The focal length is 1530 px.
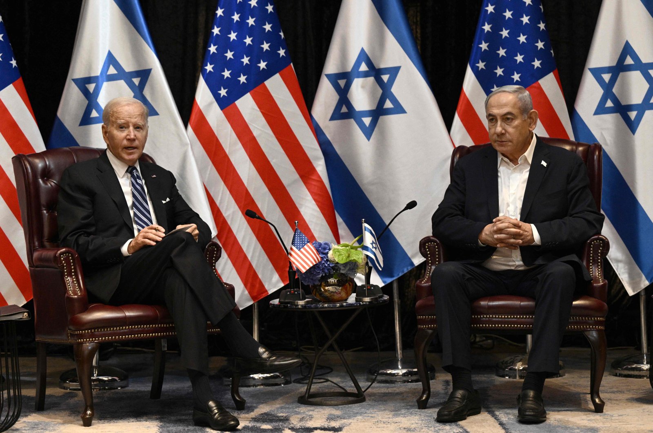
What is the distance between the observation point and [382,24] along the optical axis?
8.98m

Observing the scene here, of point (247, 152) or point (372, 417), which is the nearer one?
point (372, 417)

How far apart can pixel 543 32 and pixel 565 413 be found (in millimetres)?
3142

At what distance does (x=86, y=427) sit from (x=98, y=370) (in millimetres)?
2169

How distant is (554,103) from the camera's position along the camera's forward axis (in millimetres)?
8773

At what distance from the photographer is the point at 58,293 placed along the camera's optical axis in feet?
21.9

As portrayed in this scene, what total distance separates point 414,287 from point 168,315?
361 cm

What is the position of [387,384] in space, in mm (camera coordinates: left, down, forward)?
(-319, 885, 8086)

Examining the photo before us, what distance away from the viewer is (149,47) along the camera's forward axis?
8.96 meters

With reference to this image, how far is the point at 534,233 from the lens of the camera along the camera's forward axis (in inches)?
266

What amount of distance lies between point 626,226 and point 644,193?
0.69 feet

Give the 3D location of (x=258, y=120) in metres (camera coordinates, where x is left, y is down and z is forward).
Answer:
(0.39, -0.55, 8.82)

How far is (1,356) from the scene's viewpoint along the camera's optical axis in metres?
5.88

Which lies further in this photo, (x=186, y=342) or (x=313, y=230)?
(x=313, y=230)

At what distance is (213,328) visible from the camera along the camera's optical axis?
678cm

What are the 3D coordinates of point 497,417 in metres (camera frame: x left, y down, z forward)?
(-0.70, 0.82, 6.29)

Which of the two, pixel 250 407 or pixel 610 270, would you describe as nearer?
pixel 250 407

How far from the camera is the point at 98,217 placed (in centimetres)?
716

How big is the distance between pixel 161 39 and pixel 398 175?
221 centimetres

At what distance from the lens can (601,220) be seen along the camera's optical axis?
6.94 meters

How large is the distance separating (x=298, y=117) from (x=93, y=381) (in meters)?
1.95
